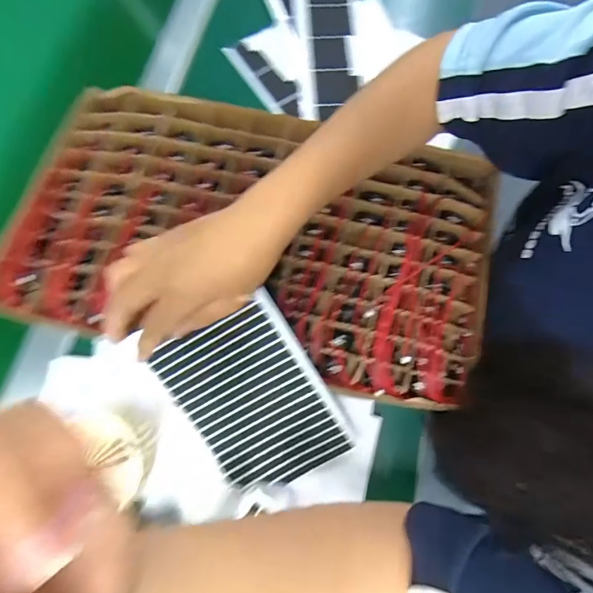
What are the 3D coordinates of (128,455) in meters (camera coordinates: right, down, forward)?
(-0.130, 0.124, 0.323)

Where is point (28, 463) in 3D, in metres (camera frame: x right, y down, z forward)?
(-0.062, 0.038, 0.098)

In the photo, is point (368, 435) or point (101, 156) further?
point (101, 156)

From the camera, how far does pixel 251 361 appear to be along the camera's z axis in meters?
0.325

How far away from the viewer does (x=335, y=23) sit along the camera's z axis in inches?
18.38

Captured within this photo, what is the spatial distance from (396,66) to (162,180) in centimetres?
24.2

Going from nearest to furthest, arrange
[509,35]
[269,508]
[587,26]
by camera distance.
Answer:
1. [587,26]
2. [509,35]
3. [269,508]

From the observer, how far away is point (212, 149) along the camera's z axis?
38.2cm

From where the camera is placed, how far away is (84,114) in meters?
0.402

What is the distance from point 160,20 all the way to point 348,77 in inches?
41.98

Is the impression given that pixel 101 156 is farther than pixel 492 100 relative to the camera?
Yes

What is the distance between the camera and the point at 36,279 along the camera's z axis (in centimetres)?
36.8

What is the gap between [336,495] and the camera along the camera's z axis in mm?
335

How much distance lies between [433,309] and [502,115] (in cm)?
17.1

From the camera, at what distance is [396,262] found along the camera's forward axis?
35.0cm

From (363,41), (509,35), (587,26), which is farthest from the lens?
(363,41)

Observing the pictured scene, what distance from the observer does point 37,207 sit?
14.93 inches

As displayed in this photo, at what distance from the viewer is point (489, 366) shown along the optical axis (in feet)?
0.923

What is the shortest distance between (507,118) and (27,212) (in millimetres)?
424

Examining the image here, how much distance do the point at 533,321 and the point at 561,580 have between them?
142 millimetres

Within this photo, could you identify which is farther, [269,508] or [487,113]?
[269,508]

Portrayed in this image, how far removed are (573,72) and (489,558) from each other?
28.4 centimetres

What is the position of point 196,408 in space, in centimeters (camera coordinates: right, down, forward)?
(-8.4, 9.5, 34.4)
